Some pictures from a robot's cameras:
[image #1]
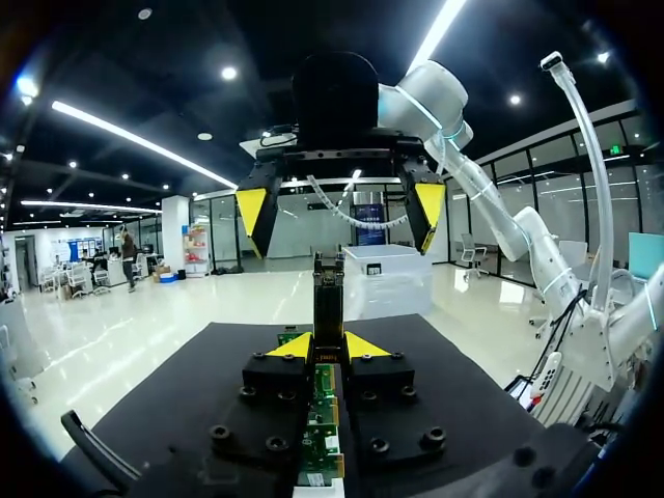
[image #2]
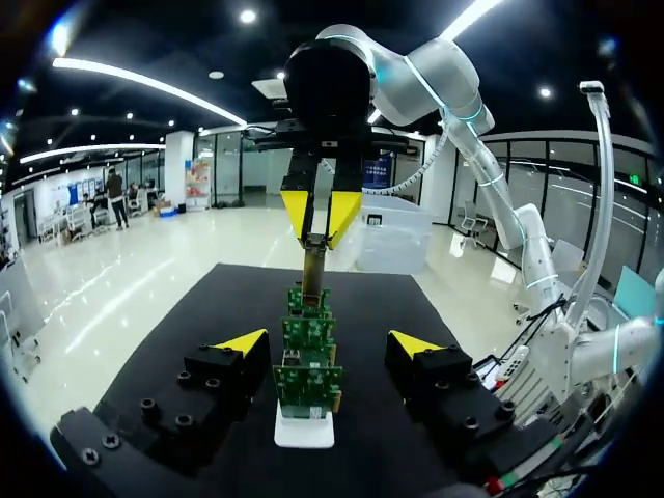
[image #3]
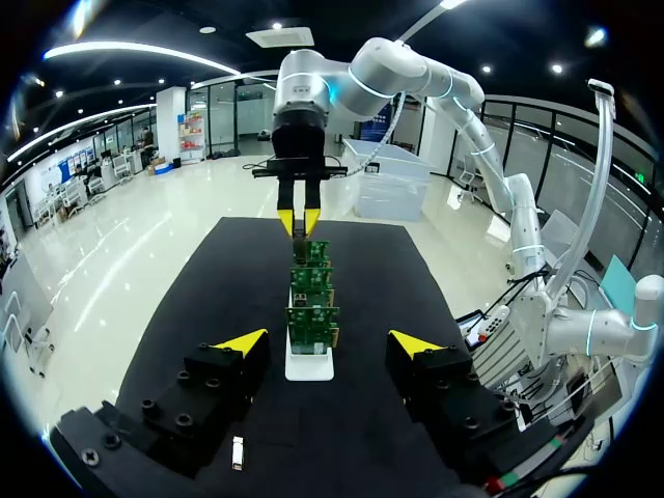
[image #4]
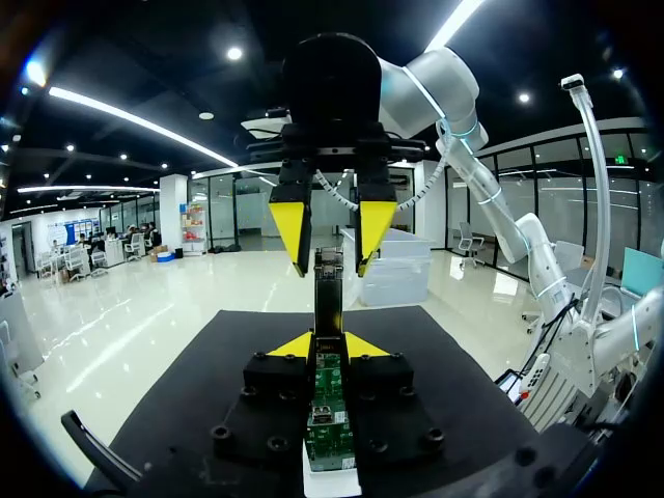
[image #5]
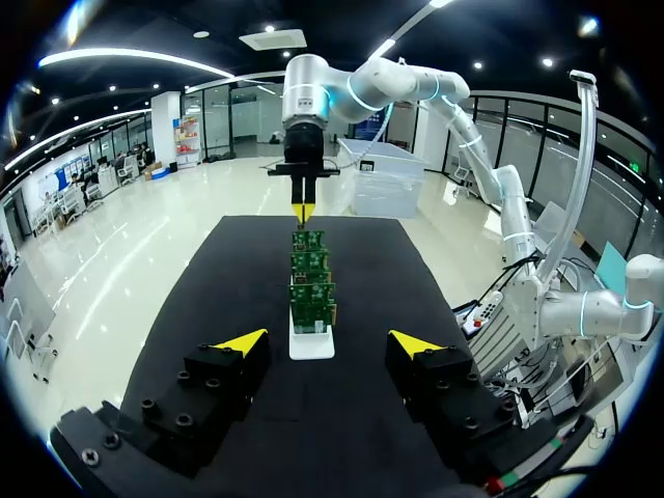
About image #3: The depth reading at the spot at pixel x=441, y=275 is one hundred seventy-five centimetres.
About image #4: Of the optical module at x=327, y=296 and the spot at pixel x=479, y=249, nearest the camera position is the optical module at x=327, y=296.
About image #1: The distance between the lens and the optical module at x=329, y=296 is eleven centimetres.
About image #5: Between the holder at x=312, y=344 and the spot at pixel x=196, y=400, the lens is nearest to the spot at pixel x=196, y=400.
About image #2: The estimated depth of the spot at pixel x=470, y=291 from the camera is two hundred eighteen centimetres.
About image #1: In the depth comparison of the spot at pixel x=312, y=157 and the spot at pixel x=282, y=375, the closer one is the spot at pixel x=282, y=375.
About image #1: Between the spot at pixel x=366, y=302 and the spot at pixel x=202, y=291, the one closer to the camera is the spot at pixel x=366, y=302.
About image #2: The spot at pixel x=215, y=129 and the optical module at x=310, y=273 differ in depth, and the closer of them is the optical module at x=310, y=273.
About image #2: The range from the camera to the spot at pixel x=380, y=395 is thirty centimetres.
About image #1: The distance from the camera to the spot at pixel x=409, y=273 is two hundred thirty-three centimetres.
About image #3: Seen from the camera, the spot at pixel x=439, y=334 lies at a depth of forty-one centimetres.
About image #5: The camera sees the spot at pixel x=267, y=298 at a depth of forty-six centimetres.
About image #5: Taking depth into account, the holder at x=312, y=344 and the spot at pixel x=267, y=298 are sixteen centimetres apart.
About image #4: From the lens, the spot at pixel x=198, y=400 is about twenty-seven centimetres away.
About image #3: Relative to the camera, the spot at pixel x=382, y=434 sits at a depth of twenty-four centimetres.
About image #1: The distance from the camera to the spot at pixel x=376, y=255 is two hundred forty-three centimetres.
